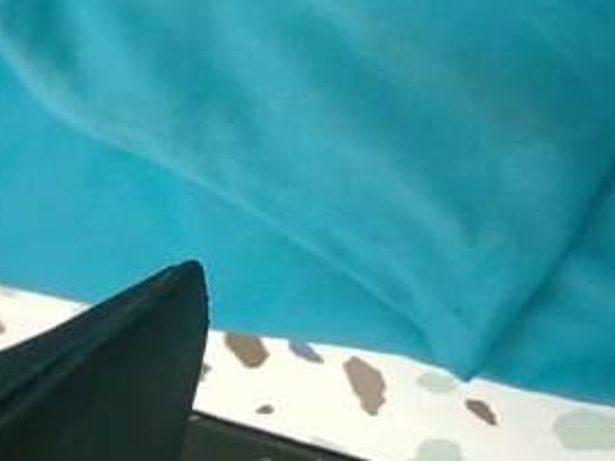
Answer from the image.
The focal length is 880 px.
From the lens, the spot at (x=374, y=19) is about 195 millimeters away.
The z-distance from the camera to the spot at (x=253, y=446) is 299 millimeters.
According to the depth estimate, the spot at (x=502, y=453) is 250 millimeters from the camera.
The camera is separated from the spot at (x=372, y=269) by 228 millimeters.
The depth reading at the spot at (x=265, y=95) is 212 millimeters.
